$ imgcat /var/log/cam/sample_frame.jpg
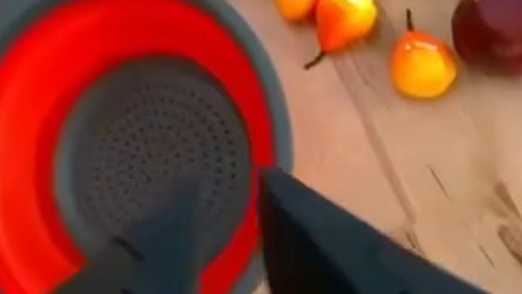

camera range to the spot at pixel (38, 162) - 326 mm
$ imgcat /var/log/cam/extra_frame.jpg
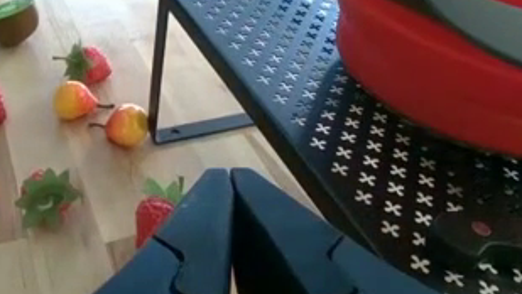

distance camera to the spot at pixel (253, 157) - 428 mm
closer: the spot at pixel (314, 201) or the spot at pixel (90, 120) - The spot at pixel (314, 201)
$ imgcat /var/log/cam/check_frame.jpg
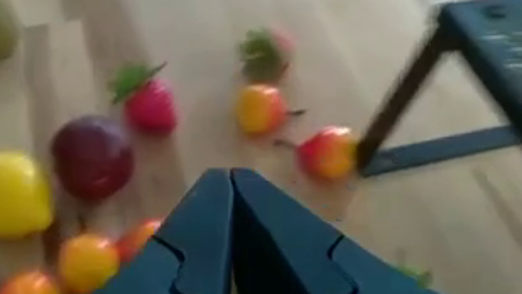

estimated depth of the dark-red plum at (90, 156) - 284 mm
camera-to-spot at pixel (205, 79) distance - 376 mm
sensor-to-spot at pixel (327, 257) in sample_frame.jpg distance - 73 mm
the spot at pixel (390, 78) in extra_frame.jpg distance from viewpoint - 238 mm
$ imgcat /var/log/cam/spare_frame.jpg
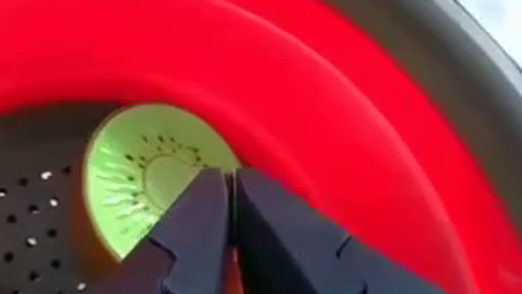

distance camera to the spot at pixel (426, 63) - 131 mm
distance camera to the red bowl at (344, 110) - 145 mm
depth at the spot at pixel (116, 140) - 129 mm
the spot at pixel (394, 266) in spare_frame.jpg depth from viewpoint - 71 mm
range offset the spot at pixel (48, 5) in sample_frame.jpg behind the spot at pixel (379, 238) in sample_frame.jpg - 200 mm
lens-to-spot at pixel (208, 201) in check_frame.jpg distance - 88 mm
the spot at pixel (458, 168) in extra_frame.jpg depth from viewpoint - 244 mm
